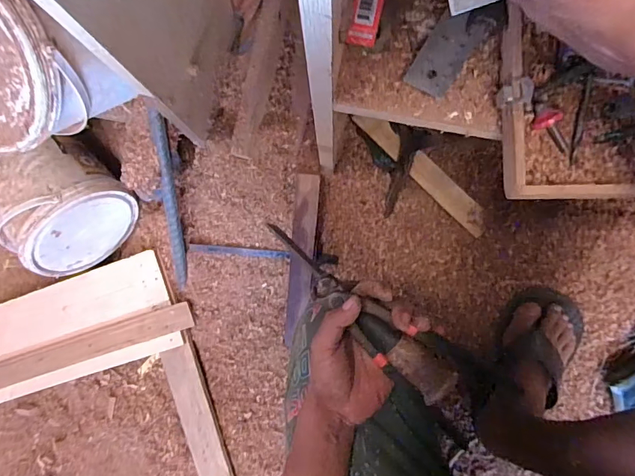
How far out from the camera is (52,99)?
1.255ft

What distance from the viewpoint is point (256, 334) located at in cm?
71.5

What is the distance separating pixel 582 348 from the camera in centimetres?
67.1

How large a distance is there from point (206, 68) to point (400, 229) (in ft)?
1.246

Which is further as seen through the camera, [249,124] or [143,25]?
[249,124]

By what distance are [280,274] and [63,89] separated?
39.9 cm

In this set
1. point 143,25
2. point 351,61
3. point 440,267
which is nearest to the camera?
point 351,61

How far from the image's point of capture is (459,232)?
677 millimetres

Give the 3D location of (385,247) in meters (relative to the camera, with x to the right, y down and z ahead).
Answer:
(0.109, 0.015, 0.705)

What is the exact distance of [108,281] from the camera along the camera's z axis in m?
0.731

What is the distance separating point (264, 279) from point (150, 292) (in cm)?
19.7

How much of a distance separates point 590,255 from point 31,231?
73.2cm

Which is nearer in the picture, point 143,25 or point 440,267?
point 143,25

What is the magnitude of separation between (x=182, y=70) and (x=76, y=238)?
1.041 feet

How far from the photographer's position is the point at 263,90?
62.4cm

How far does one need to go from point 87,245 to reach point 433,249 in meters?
0.555

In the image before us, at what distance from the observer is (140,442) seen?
74.9 centimetres

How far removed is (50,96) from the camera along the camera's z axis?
379mm

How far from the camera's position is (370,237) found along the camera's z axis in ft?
2.289

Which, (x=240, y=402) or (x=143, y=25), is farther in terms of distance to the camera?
(x=240, y=402)

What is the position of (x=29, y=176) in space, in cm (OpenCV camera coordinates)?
(-40.5, -8.7, 58.8)

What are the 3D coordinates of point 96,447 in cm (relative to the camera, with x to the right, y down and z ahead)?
(-39.7, 37.7, 75.5)

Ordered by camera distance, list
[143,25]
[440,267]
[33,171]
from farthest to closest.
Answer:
1. [440,267]
2. [33,171]
3. [143,25]
